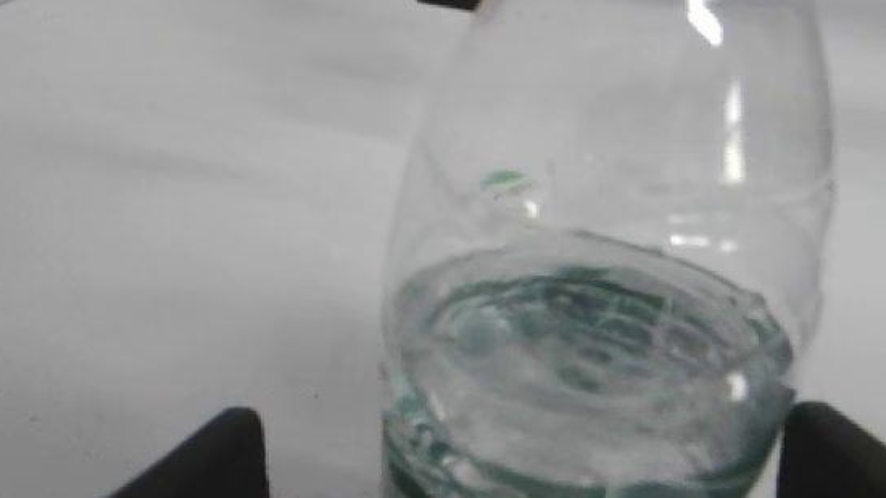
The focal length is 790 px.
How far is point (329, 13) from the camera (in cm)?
46.6
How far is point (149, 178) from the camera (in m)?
0.300
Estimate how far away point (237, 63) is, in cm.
39.5
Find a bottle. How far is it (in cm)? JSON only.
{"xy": [690, 176], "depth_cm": 32.7}
